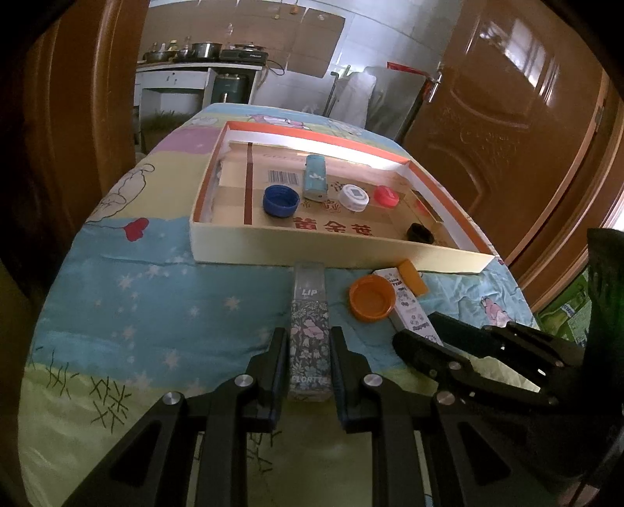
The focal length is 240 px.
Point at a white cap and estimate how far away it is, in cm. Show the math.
Position in the image: (351, 196)
Edge pixels: (340, 191), (366, 205)
Span in the image = √((366 - 340)² + (205 - 191)²) = 30 px
True span ≈ 2.9 cm
Distance = focal length × true span / span in the image = 240 × 2.9 / 30 = 23.2 cm
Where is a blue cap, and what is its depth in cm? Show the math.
Position in the image: (280, 201)
Edge pixels: (263, 197), (298, 204)
Span in the image = √((298 - 263)² + (204 - 197)²) = 36 px
True span ≈ 2.9 cm
Distance = focal length × true span / span in the image = 240 × 2.9 / 36 = 19.3 cm
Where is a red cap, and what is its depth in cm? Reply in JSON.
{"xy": [384, 194], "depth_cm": 25.1}
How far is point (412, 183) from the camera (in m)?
0.343
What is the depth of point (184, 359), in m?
0.102
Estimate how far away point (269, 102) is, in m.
1.615
